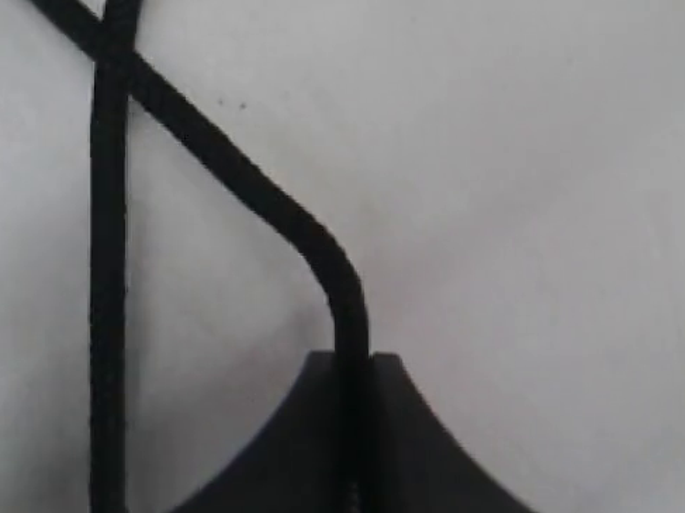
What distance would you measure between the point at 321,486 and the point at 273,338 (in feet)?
0.256

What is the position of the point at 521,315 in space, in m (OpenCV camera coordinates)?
(0.044, 0.014, 0.173)

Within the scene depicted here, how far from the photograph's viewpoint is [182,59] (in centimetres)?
14.4

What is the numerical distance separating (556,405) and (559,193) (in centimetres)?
5.3

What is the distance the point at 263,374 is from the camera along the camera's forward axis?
0.501ft

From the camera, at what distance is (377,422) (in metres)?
0.093

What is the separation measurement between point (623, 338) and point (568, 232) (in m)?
0.032

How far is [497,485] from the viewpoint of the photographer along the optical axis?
79mm

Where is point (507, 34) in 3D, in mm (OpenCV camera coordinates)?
(40, -54, 168)

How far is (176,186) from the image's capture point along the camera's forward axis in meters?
0.145

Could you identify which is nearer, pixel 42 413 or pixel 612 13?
pixel 42 413

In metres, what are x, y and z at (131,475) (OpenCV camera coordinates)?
(-0.044, 0.045, 0.146)

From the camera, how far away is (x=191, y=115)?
0.471ft

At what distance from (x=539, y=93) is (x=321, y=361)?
9.7 centimetres

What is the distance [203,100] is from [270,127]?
0.015 meters

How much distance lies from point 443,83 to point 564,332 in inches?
2.73

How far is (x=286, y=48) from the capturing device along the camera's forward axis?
0.151 meters

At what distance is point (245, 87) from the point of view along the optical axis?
148mm

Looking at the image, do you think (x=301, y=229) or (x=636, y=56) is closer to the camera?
(x=301, y=229)

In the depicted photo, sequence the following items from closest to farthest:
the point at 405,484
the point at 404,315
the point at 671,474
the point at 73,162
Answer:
1. the point at 405,484
2. the point at 73,162
3. the point at 404,315
4. the point at 671,474

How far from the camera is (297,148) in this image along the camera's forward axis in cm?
15.3

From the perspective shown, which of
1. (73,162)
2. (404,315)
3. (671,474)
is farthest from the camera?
(671,474)

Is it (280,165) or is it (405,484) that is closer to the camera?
(405,484)
